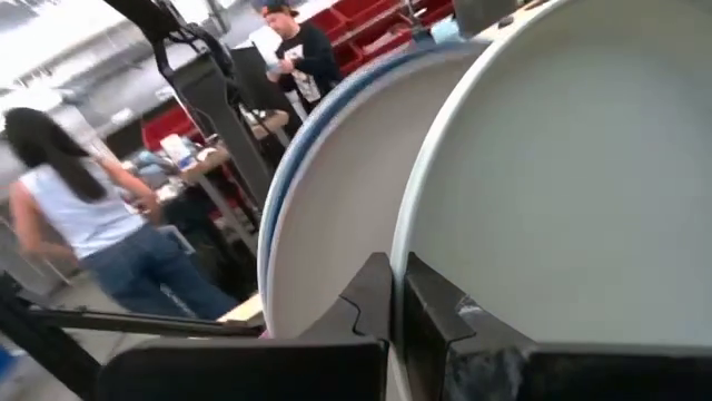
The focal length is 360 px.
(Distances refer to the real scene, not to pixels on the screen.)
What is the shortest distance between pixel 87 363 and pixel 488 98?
0.623 metres

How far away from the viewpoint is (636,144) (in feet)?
0.458

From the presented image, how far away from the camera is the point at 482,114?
0.398 feet

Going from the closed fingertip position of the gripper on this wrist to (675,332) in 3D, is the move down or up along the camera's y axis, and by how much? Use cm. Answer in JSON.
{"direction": "down", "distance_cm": 3.3}

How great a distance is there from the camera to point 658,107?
140 millimetres

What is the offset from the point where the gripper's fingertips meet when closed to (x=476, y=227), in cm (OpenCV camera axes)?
(3.2, -0.9, 1.8)

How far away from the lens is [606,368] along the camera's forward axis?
0.034m

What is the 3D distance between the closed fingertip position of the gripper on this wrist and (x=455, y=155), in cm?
4.3

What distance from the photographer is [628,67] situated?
136 mm

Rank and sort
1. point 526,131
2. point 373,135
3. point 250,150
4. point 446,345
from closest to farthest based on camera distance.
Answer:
point 446,345, point 526,131, point 373,135, point 250,150

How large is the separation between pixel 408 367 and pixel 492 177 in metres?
0.073

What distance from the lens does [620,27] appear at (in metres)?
0.130

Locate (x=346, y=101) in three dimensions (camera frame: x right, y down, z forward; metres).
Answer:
(-0.006, -0.054, 0.193)

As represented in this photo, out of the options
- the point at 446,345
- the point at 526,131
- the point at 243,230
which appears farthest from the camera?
the point at 243,230

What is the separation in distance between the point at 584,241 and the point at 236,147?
458mm

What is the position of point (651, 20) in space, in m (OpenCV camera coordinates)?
(0.108, -0.067, 0.131)

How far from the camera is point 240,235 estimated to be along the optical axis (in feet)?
8.139

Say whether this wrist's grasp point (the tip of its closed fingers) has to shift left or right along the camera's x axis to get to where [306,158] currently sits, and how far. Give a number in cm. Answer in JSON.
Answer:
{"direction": "left", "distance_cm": 3.8}

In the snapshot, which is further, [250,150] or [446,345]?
[250,150]

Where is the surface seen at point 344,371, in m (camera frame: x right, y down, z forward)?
(-0.001, 0.016, 0.034)

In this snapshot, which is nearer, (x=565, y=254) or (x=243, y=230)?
(x=565, y=254)

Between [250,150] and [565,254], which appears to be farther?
[250,150]

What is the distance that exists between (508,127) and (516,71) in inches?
0.74

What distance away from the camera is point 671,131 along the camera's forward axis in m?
0.142

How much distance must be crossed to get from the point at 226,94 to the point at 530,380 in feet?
1.746

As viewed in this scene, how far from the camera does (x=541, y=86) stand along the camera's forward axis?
127 millimetres

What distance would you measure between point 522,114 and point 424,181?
5.6cm
